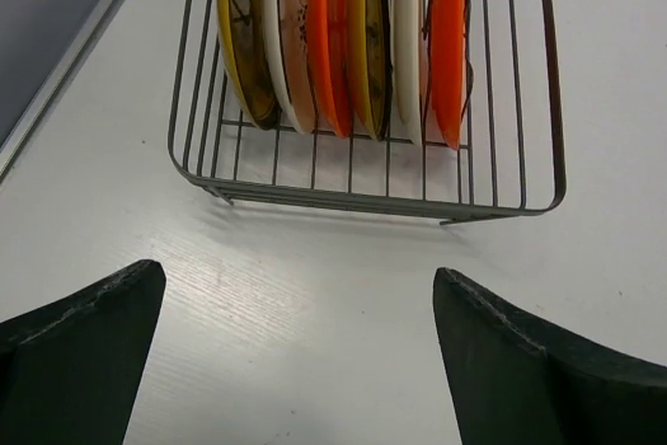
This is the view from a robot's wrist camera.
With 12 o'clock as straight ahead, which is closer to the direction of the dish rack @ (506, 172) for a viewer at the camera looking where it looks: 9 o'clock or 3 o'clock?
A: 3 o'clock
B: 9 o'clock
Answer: A
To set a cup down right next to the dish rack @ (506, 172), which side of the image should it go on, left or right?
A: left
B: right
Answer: B
